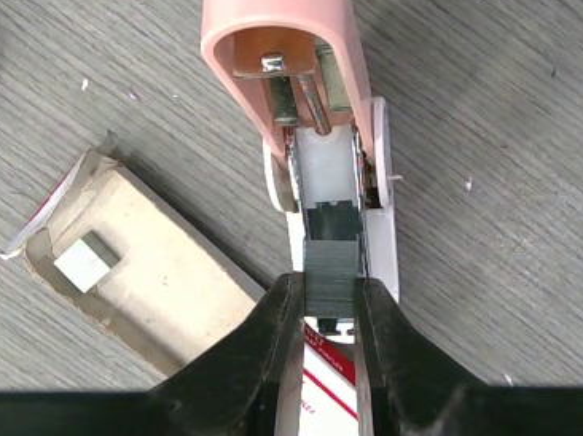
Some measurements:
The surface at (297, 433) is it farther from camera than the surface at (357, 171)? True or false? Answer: False.
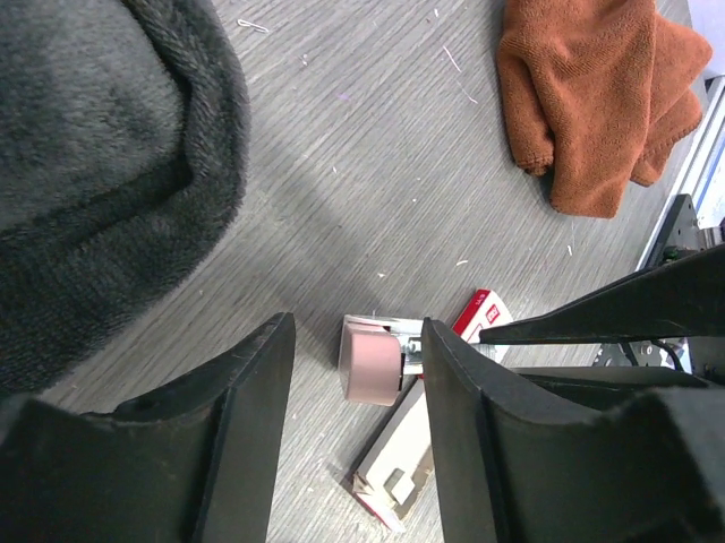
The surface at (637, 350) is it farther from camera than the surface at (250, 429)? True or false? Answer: True.
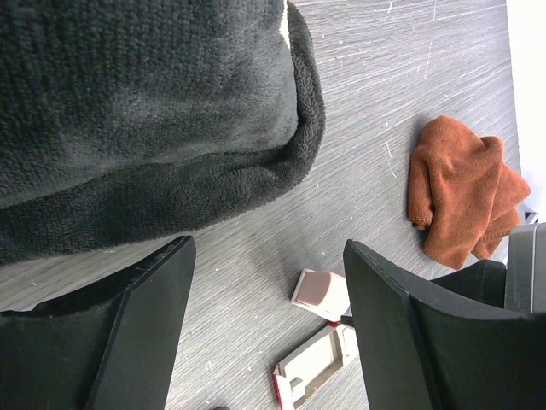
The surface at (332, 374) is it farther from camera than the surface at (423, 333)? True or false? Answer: True.
